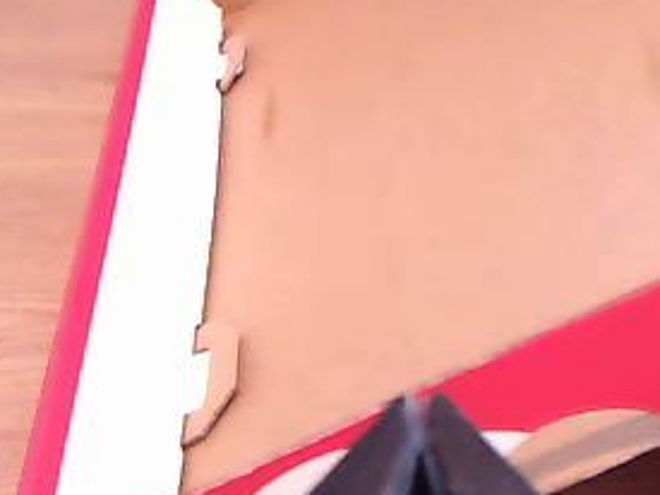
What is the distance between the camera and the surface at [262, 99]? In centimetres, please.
41.0 centimetres
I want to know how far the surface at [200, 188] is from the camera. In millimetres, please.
369 millimetres
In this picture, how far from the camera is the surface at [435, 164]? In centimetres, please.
31.5 centimetres
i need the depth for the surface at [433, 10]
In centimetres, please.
39.1 centimetres
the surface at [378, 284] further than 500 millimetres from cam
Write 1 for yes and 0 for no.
0
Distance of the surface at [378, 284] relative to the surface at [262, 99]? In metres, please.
0.143 metres
